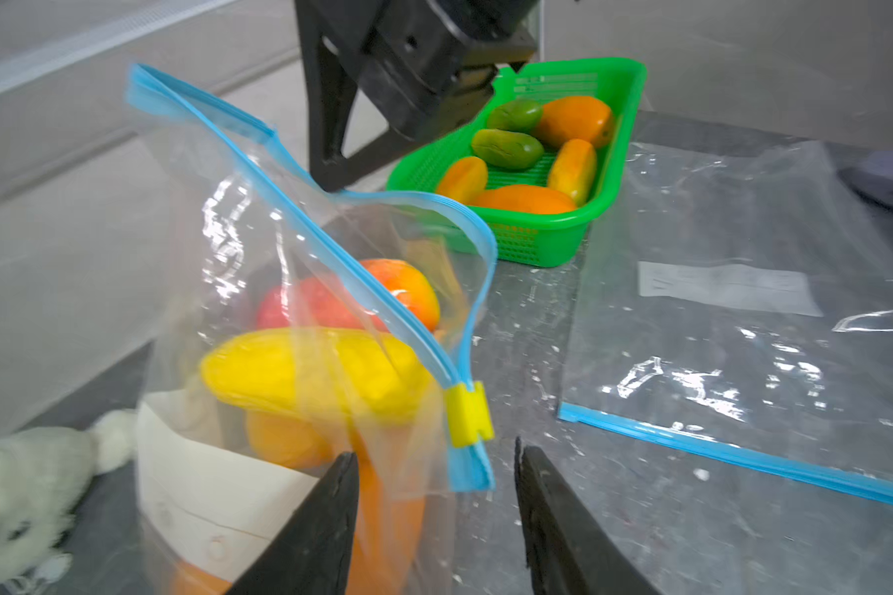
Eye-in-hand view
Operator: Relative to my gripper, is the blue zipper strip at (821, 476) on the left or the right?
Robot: right
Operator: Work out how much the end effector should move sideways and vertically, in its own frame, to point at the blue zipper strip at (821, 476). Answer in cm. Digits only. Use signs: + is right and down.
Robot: [25.9, 12.2]
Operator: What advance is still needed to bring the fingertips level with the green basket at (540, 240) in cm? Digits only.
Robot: 26.7
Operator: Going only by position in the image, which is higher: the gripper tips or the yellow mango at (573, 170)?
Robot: the yellow mango at (573, 170)
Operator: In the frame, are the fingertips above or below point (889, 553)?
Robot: above
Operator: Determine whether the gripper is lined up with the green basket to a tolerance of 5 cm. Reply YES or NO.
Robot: NO
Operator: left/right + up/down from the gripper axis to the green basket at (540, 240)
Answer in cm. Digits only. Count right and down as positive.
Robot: [10.6, 3.0]
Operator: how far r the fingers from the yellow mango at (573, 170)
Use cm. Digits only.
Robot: 41.0
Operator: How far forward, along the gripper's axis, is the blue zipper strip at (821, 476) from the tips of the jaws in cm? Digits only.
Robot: 8.4
